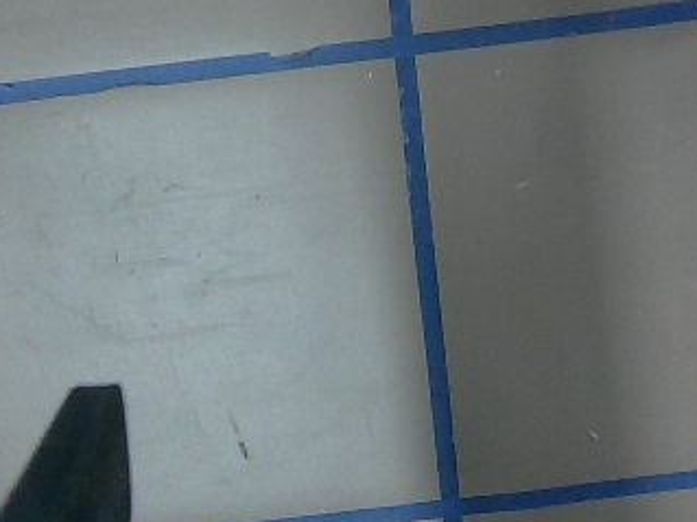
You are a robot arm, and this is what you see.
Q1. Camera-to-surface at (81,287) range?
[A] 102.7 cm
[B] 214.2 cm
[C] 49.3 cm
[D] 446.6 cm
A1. [C]

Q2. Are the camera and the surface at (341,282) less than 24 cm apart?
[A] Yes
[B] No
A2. [B]

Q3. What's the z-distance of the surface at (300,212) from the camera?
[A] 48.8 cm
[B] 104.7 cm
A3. [A]

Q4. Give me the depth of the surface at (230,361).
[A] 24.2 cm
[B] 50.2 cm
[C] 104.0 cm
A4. [B]

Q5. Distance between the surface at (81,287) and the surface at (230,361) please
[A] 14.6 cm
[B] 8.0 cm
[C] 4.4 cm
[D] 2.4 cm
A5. [B]

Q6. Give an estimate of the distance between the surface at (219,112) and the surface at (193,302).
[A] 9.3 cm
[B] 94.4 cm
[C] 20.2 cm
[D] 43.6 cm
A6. [A]

